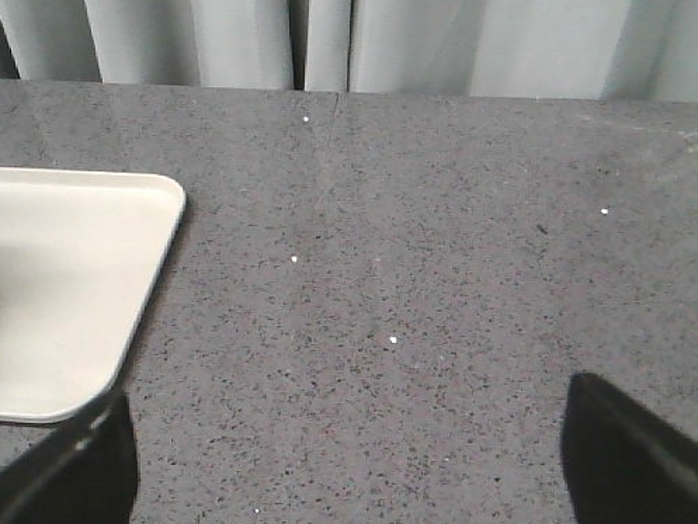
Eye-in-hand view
Input: Pick the nearer of the spot at column 129, row 170 and the spot at column 313, row 294. Reply in plain English.
Output: From the camera's viewpoint, the closer of the spot at column 129, row 170 and the spot at column 313, row 294 is the spot at column 313, row 294.
Input: Now determine: the spot at column 153, row 169 or the spot at column 138, row 479, which is farther from the camera? Reply in plain English.
Output: As for the spot at column 153, row 169 and the spot at column 138, row 479, the farther away is the spot at column 153, row 169.
Input: When you look at this photo, can you tell me which of the two, the spot at column 398, row 281 or the spot at column 195, row 486, is positioned farther away from the camera that took it? Reply in plain English.
Output: Between the spot at column 398, row 281 and the spot at column 195, row 486, the more distant from the lens is the spot at column 398, row 281.
Input: How long would a straight line from the spot at column 129, row 170 to the spot at column 195, row 486 be? Reply in plain English.
Output: Measured point to point, the spot at column 129, row 170 and the spot at column 195, row 486 are 0.293 m apart.
Input: Say the depth of the spot at column 284, row 413. Reply in plain English.
Output: Seen from the camera, the spot at column 284, row 413 lies at a depth of 0.386 m.
Input: Estimate the true distance between the spot at column 138, row 479 and the spot at column 153, row 169. Reply in plain English.
Output: The distance from the spot at column 138, row 479 to the spot at column 153, row 169 is 0.477 m.
